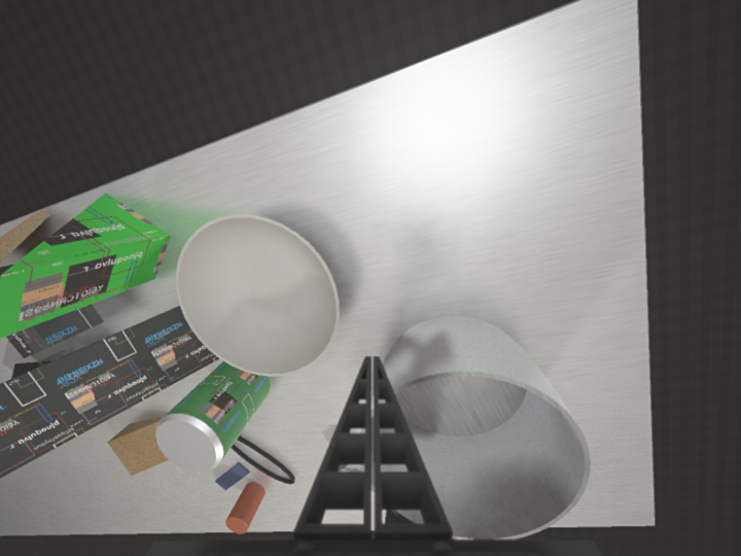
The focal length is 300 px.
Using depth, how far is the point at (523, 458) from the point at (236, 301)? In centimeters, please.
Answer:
35.6 centimetres
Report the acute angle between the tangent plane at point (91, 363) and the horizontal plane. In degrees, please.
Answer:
44 deg
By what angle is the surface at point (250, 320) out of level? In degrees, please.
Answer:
38 deg
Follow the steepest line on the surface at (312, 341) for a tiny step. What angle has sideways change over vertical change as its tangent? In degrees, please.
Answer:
36 deg
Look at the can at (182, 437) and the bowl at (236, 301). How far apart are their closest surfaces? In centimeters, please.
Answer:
2.4 centimetres
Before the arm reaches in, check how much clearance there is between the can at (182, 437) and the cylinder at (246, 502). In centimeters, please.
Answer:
15.8 centimetres
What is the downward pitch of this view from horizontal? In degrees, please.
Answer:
69 deg
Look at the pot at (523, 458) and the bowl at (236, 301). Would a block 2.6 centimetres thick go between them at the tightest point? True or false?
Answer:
true
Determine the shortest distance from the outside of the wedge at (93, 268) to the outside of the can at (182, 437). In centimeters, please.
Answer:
13.2 centimetres
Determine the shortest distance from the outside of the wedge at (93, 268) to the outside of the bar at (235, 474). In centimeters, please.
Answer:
29.9 centimetres
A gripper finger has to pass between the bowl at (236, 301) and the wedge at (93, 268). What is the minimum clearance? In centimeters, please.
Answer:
5.2 centimetres
